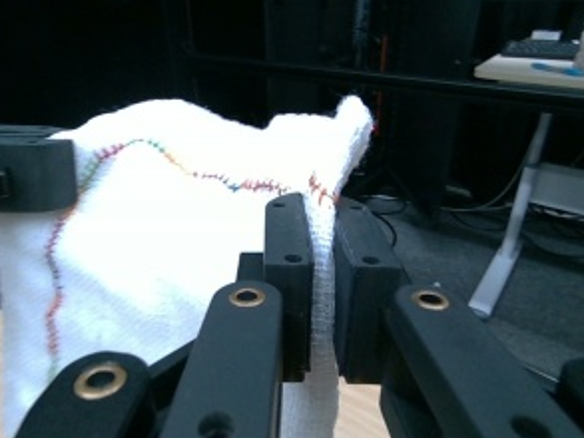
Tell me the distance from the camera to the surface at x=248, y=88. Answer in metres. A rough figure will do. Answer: Approximately 1.5 m
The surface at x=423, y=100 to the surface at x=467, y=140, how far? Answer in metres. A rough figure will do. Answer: Approximately 0.4 m
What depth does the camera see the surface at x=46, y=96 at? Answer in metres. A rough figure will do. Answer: Approximately 1.1 m
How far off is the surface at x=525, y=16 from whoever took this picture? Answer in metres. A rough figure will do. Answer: Approximately 1.6 m
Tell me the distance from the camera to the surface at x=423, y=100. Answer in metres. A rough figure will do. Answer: Approximately 1.6 m
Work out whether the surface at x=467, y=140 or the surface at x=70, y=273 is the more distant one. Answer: The surface at x=467, y=140
